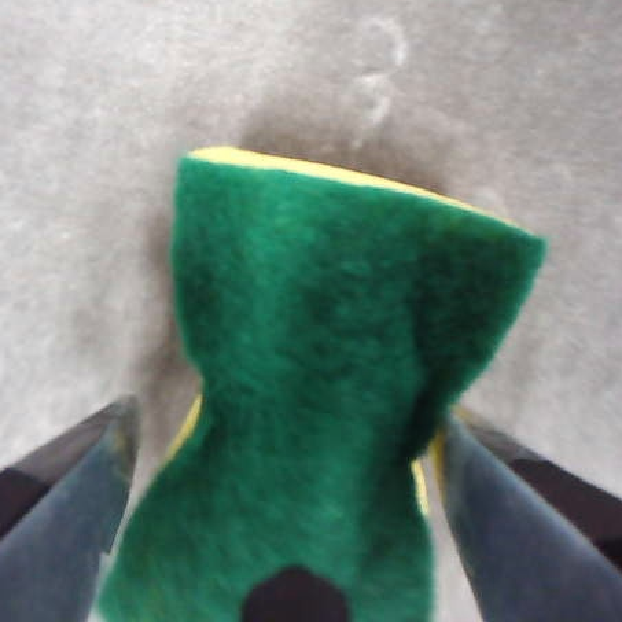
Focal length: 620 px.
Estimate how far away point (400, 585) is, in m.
0.122
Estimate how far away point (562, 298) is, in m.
0.146
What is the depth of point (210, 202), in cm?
11.2
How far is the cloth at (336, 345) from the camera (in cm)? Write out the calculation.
Actual span ≈ 7.4 cm
Endpoints: (296, 565), (368, 176)
Span in pixels = sqrt((368 - 296)^2 + (565 - 176)^2) = 396 px
Distance = focal length * actual span / span in pixels = 620 * 7.4 / 396 = 11.6 cm
